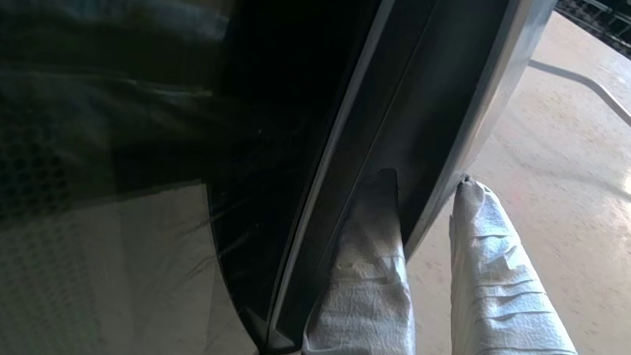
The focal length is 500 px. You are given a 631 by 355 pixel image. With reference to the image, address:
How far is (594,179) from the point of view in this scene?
1.339 ft

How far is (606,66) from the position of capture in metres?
0.55

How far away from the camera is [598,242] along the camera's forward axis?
14.07 inches

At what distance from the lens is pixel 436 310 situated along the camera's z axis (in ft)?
0.93

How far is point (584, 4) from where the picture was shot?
95.9cm

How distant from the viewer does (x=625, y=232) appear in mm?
374

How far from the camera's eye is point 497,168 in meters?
0.38

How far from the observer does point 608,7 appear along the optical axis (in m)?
0.94

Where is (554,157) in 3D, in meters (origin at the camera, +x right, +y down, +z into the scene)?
(0.207, -0.018, 0.412)

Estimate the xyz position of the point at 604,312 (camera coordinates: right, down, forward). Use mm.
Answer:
(199, 93, 315)

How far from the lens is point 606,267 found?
0.34m
